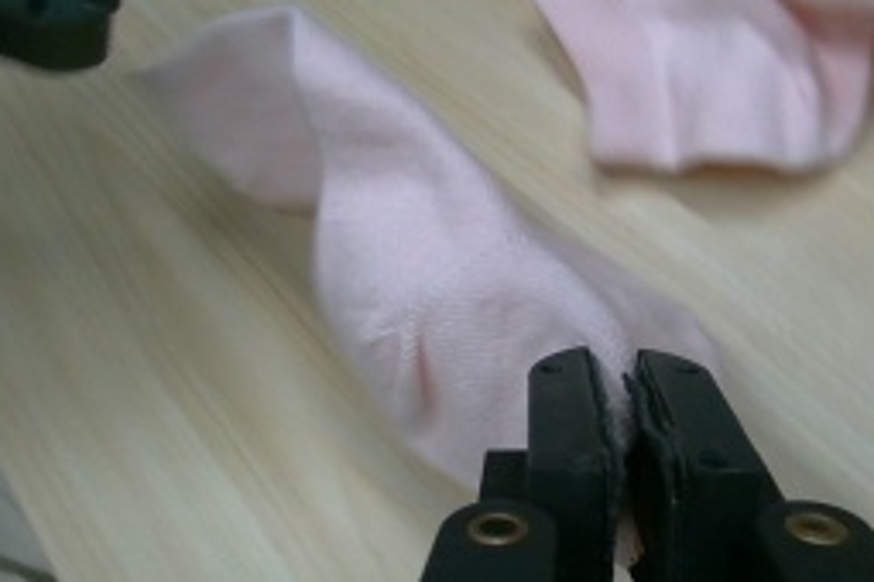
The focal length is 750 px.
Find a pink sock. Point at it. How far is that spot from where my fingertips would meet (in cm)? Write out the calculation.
Where the fingertips would meet: at (606, 409), depth ≈ 11.2 cm
Pink sock: at (406, 265), depth ≈ 11.1 cm
Ahead = object depth − fingertip depth = 11.1 − 11.2 = -0.1 cm
Right of the fingertips ≈ -3.0 cm
Down from the fingertips ≈ -2.1 cm
Straight-line distance = √(ahead² + right² + down²) = √((-0.1)² + (-3.0)² + (-2.1)²) = 3.7 cm
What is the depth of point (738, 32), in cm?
17.0
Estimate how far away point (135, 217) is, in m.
0.208
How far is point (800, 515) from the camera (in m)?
0.072
